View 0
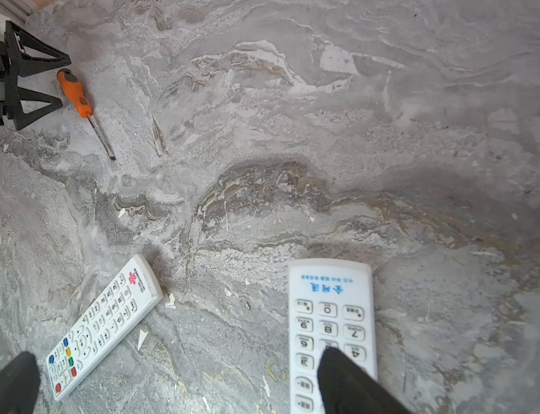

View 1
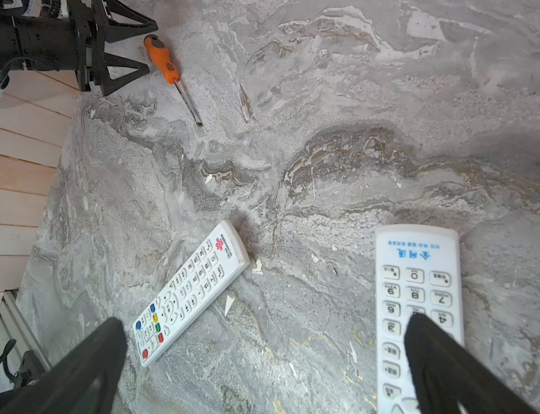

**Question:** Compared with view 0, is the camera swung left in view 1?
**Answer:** Yes

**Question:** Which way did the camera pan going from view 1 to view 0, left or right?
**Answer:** Right

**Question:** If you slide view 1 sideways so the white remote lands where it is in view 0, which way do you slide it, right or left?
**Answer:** Left

